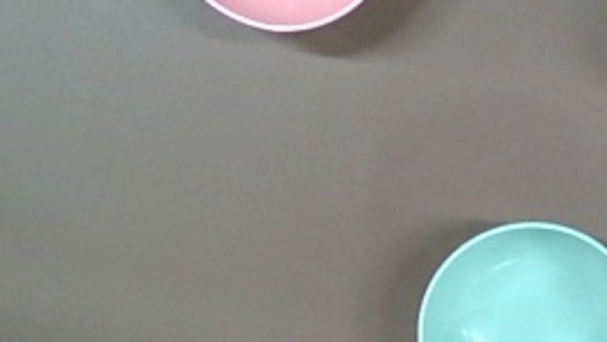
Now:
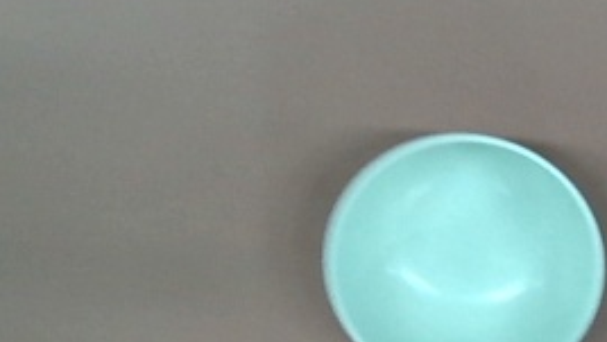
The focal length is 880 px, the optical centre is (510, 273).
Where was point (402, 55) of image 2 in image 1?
[489, 160]
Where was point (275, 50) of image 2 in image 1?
[388, 149]
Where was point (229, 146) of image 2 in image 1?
[340, 222]
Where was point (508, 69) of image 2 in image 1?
[574, 177]
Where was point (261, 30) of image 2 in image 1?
[379, 132]
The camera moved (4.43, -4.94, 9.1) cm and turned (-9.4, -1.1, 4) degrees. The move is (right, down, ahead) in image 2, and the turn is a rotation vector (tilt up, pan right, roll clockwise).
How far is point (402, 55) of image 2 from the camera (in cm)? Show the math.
Same point in image 1: (489, 160)
Lens distortion: small
With the camera's turn undone = (489, 160) rotated by (9.4, 1.1, -4) degrees = (492, 10)
Parallax in x = 492 − 402 = 90 px
Pixels from centre = 492 − 510 = -18 px
Depth = (focal length × move right − pixels from centre × move ahead) / parallax = (880 × 4.43 − (-18) × 9.1) / 90 = (3898.4 − (-163.8)) / 90 = 4062.2 / 90 = 45.1 cm
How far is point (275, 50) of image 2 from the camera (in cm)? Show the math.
Same point in image 1: (388, 149)
Lens distortion: small
With the camera's turn undone = (388, 149) rotated by (9.4, 1.1, -4) degrees = (387, 6)
Parallax in x = 387 − 275 = 112 px
Pixels from centre = 387 − 510 = -123 px
Depth = (focal length × move right − pixels from centre × move ahead) / parallax = (880 × 4.43 − (-123) × 9.1) / 112 = (3898.4 − (-1119.3)) / 112 = 5017.7 / 112 = 44.8 cm
